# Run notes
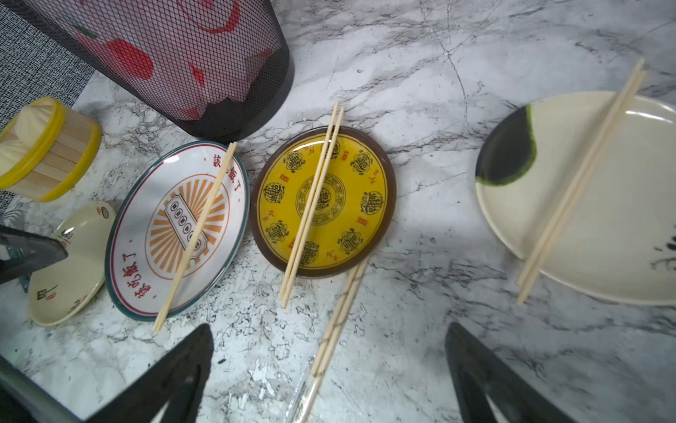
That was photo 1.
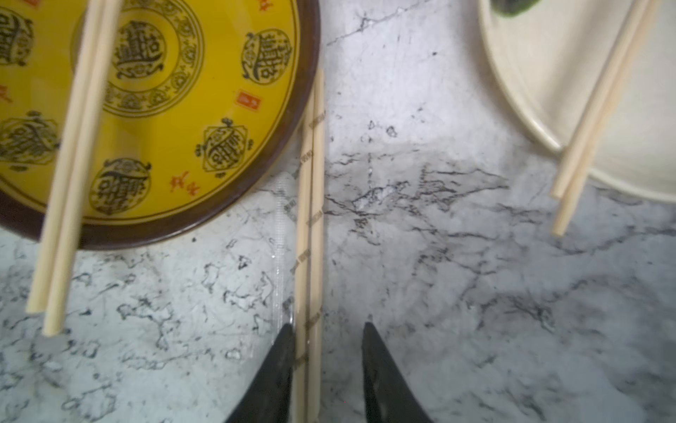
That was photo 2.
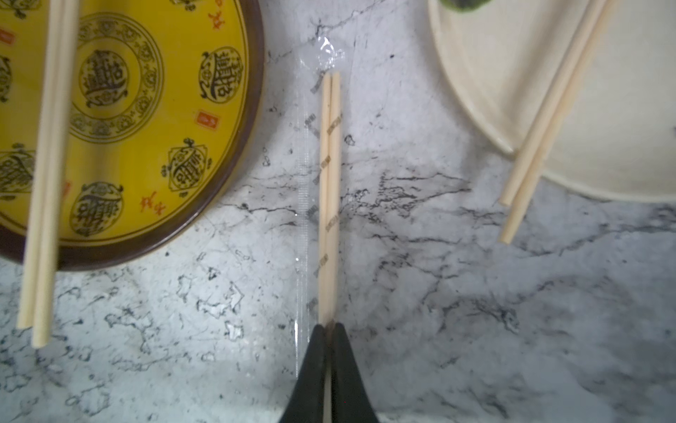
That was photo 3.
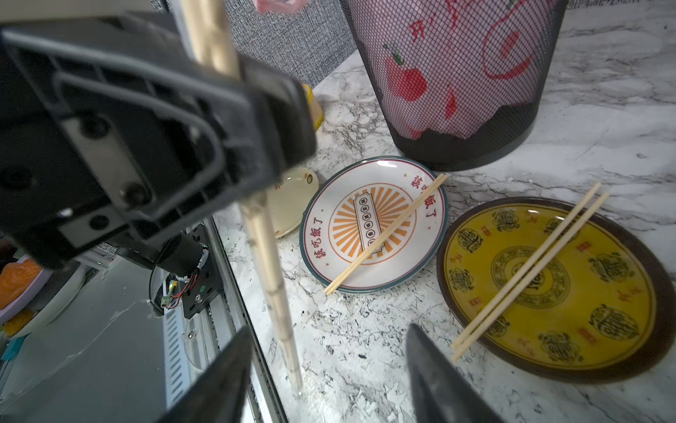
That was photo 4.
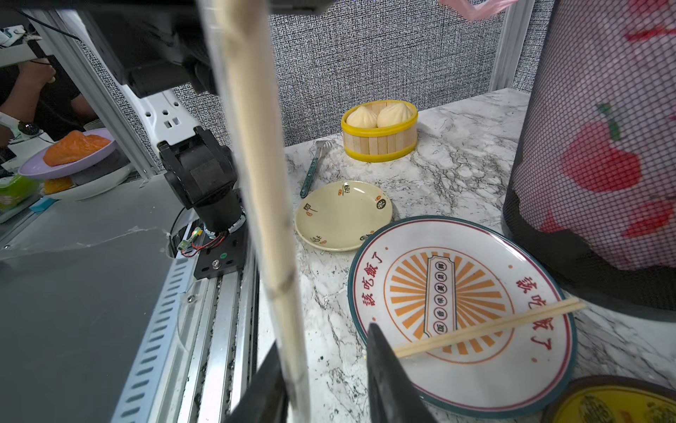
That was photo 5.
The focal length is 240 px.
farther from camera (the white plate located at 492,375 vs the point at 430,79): the point at 430,79
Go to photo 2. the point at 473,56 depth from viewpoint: 4 in
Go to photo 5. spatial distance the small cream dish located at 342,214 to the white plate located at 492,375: 10 in
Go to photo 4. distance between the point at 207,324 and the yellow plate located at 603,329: 17 in
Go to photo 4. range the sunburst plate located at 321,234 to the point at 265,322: 5 in
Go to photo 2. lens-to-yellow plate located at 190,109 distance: 4 in
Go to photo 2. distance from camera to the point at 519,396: 4 in
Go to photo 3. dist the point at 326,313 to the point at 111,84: 5 in
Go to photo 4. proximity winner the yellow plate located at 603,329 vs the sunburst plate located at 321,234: the yellow plate
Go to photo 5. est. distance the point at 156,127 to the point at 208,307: 9 in
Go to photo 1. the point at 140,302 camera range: 10 in
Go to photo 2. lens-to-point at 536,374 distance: 4 in
